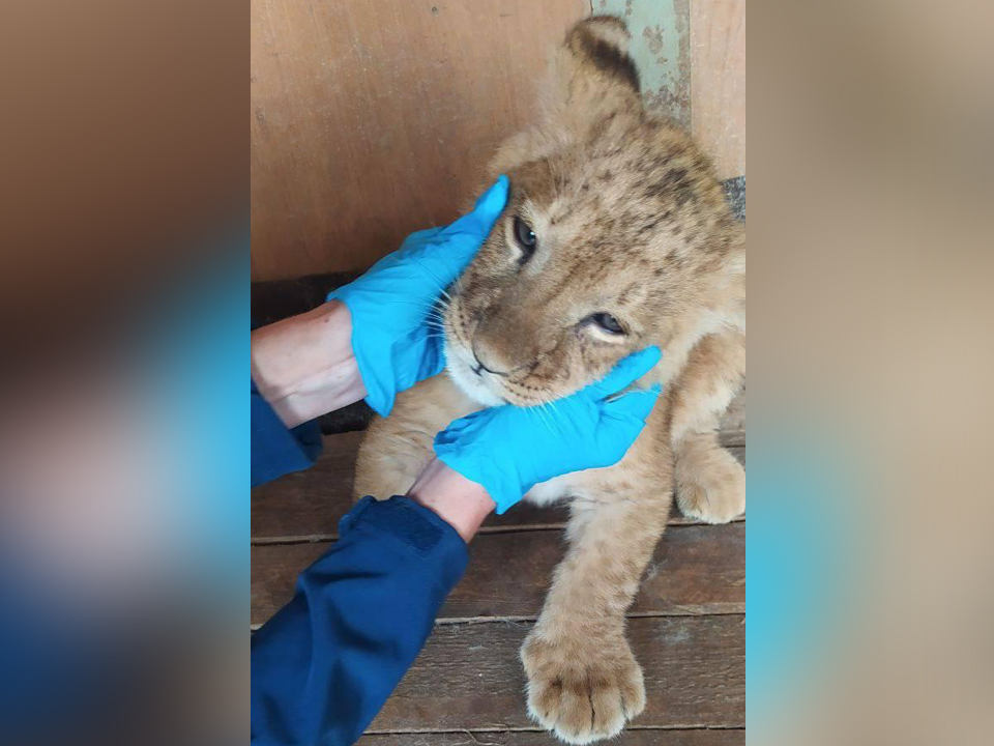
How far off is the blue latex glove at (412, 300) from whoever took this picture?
In this image, the depth of the blue latex glove at (412, 300) is roughly 56.4 centimeters.

